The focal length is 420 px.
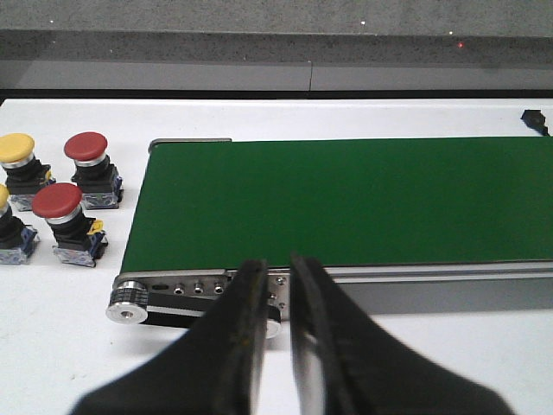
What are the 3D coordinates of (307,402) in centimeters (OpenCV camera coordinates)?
(0.7, 4.8, 9.5)

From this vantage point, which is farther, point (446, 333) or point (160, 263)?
point (446, 333)

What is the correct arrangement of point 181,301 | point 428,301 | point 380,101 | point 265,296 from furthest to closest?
point 380,101 → point 428,301 → point 181,301 → point 265,296

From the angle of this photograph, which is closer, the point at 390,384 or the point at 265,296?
the point at 390,384

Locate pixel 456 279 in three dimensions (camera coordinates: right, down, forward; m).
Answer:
(0.139, 0.071, 0.331)

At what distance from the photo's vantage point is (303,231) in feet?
1.104

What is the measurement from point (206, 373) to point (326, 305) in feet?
0.105

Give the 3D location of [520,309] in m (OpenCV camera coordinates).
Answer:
(0.210, 0.105, 0.369)

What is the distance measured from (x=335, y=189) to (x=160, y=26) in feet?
1.048

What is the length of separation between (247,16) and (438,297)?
16.04 inches

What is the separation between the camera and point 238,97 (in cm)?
59.8

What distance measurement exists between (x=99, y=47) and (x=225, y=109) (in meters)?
0.171

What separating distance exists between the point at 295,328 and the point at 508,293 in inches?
13.47

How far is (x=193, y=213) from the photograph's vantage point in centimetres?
34.8

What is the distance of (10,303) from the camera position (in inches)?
14.09

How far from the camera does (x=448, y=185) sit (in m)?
0.377

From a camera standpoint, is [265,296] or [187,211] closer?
[265,296]

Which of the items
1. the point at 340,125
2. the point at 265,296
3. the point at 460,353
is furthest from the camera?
the point at 340,125

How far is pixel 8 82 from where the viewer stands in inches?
22.43

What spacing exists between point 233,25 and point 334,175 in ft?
0.877

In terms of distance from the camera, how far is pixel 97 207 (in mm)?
436

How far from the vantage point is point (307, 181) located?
0.378 m

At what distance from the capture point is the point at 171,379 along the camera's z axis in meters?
0.062
